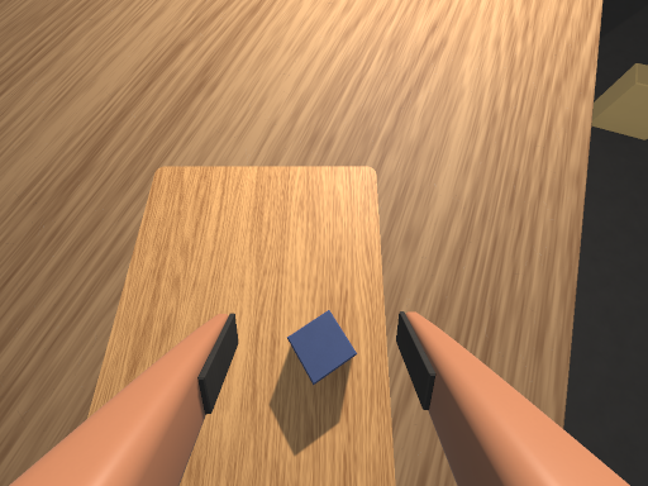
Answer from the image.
Compute the lateral displacement of the cube from the center of the fingertips. Answer in a sentence. -> Measured sideways from the fingers, the position of the cube is 3 mm right.
how far in front of the tool tip is the cube, along the approach
Answer in a sentence. -> The axial distance from the jaws to the cube is 49 mm.
left or right to line up w/ the spot at (498, 84)? Answer in a sentence. -> In the photo, the spot at (498, 84) is found to the right of the gripper.
to reach the spot at (285, 353) do the jaws go right? True or false? -> false
How far left or right, up or down, and forward or back must the fingertips move to reach the spot at (309, 115)? Answer in a sentence. -> To bring the fingertips to the spot at (309, 115), the gripper must move 8 mm left, 109 mm up and 242 mm forward.
The spot at (498, 84) — how far ahead of the fingertips along the approach axis? Answer in a sentence. -> The approach depth from the fingertips to the spot at (498, 84) is about 263 mm.
Along the direction of approach, how far does the spot at (285, 353) lie ahead of the tips? Answer in a sentence. -> Counting only the direction the gripper points, the spot at (285, 353) is ahead of the jaw tips by 74 mm.
